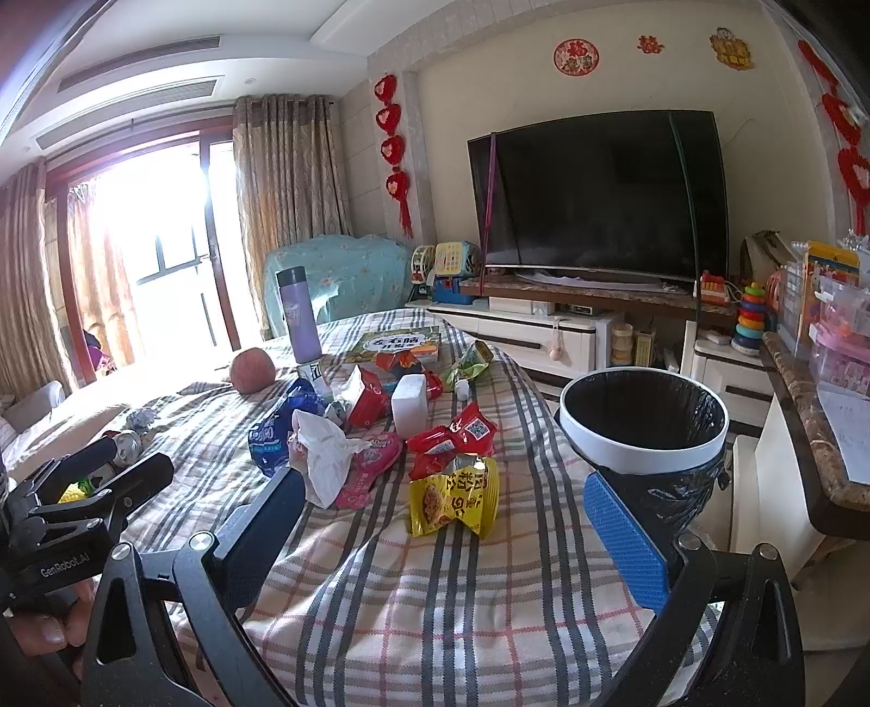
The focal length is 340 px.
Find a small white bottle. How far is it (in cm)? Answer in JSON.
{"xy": [409, 396], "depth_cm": 34.7}
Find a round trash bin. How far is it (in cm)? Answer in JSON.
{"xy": [629, 418], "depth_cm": 39.5}
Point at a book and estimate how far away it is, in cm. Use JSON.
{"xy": [424, 340], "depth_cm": 60.2}
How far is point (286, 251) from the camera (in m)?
2.085
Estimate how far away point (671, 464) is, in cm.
22.5
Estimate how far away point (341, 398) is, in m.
0.445
